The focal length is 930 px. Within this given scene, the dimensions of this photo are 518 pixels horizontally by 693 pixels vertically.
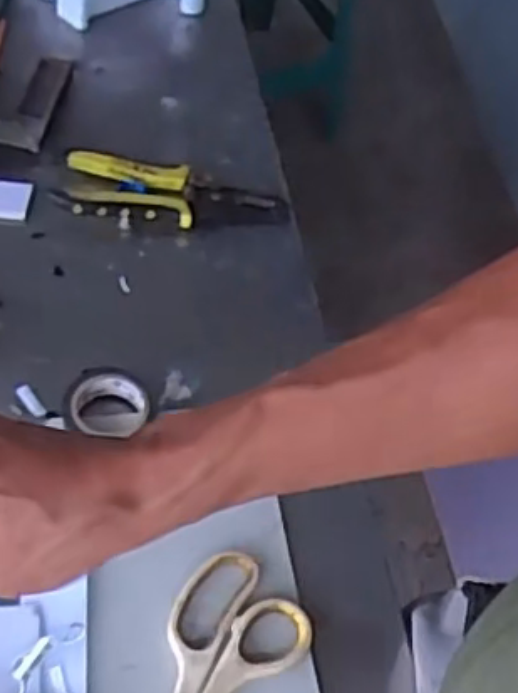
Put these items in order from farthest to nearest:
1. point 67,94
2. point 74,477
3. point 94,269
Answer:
1. point 67,94
2. point 94,269
3. point 74,477

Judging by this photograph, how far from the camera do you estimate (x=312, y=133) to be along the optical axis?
2034 millimetres

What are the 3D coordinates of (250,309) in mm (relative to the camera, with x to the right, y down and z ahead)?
(-7, -25, 689)

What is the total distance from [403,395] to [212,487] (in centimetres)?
8.2

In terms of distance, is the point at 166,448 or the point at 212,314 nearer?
the point at 166,448

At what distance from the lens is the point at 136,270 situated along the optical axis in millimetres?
677

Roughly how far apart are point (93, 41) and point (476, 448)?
0.564 meters

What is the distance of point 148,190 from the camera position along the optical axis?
70.9 centimetres

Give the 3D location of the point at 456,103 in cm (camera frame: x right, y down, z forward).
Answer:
(39.3, -48.3, 207.0)

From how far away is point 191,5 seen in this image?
33.34 inches

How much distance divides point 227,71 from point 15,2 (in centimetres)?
19.0

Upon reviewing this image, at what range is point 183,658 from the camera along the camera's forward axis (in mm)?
491

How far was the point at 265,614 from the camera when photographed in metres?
0.520

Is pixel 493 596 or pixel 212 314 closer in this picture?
pixel 493 596

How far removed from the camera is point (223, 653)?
50.0 cm

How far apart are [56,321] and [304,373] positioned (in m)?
0.304

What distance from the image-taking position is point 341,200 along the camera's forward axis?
2080 millimetres

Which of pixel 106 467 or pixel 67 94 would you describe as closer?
pixel 106 467

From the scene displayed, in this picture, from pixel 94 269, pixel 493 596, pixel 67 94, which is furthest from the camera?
pixel 67 94

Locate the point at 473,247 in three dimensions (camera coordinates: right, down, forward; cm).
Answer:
(39.5, -17.6, 186.2)

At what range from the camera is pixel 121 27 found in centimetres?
83.3

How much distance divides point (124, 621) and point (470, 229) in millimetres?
1529

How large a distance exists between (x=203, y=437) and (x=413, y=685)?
254 mm
